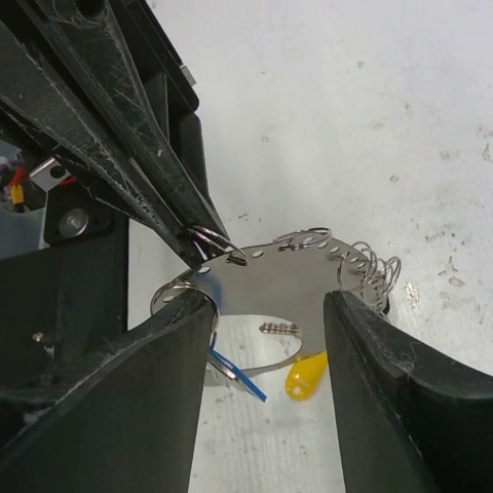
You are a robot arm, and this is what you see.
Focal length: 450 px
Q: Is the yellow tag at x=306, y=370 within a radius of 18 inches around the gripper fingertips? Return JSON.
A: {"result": true}
